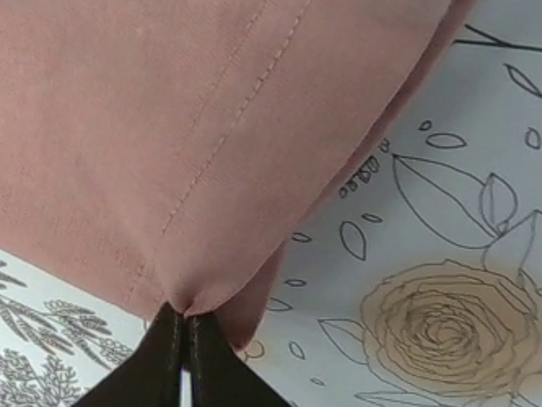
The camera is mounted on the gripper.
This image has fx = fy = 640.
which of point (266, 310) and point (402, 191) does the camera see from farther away point (266, 310)
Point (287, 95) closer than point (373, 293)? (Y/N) Y
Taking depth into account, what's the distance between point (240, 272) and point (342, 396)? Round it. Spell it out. five centimetres
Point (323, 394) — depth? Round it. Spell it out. sixteen centimetres
